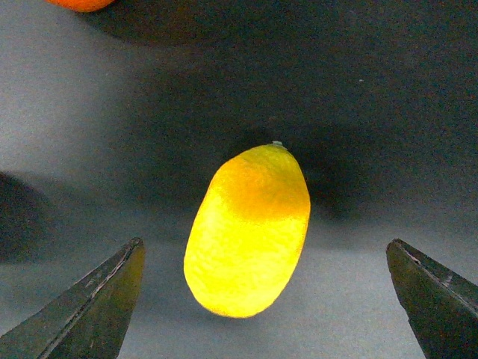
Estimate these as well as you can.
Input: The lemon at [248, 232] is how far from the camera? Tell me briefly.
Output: 4.6 inches from the camera.
